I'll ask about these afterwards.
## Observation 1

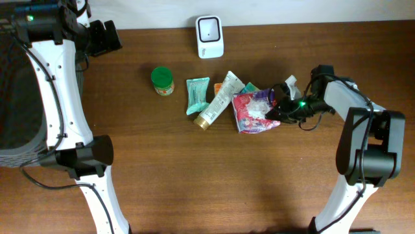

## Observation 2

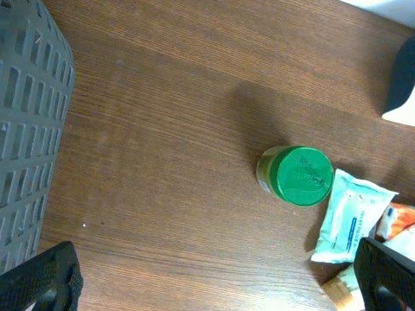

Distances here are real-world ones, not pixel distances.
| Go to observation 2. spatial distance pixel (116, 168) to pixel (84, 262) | 12 centimeters |
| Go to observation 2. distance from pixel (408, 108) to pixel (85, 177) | 42 centimeters |
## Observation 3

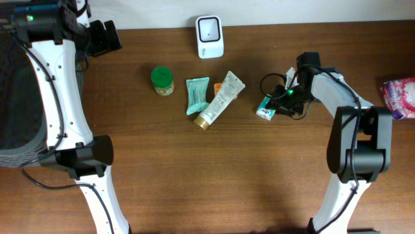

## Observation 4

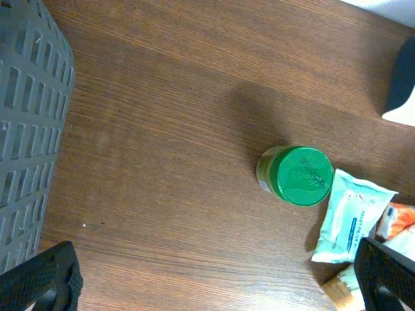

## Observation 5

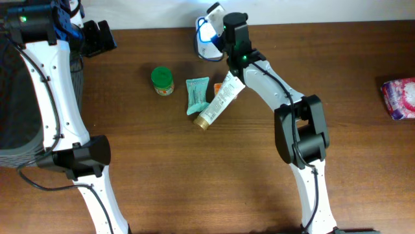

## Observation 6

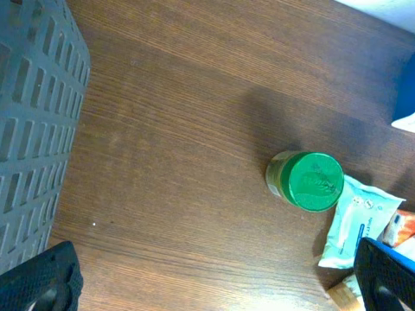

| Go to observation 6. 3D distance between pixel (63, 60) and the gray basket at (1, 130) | 10 centimeters |
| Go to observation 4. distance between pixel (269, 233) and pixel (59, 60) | 32 centimeters |
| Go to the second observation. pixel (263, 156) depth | 36 centimeters |
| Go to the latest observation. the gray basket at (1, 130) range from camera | 17 centimeters |
